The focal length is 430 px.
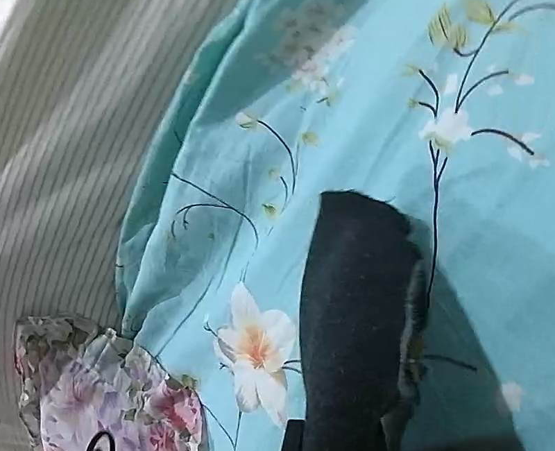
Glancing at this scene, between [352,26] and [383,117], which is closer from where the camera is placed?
[383,117]

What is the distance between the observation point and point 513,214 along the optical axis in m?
0.127

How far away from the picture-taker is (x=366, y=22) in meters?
0.240

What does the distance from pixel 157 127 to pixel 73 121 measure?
0.265 ft

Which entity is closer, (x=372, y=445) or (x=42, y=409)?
(x=372, y=445)

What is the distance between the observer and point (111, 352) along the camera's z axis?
45.2 cm

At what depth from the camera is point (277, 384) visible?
272 millimetres

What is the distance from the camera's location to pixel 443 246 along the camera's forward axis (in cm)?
15.4

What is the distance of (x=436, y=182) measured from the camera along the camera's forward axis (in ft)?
0.531

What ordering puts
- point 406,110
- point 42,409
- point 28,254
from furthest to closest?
point 42,409 > point 28,254 > point 406,110

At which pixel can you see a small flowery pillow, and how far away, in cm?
(114,392), 42.8 cm

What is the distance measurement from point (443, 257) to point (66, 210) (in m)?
0.360

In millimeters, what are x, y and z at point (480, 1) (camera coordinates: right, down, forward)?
(81, -103, 152)

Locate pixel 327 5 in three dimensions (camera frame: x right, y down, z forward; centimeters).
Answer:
(2.8, -15.2, 26.2)

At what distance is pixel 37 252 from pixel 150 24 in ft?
0.809

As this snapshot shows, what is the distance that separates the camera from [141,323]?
44.1 centimetres

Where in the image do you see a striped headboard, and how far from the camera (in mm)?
[58, 94], 341 mm

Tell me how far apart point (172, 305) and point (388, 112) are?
11.55 inches

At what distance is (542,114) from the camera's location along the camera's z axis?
0.121m
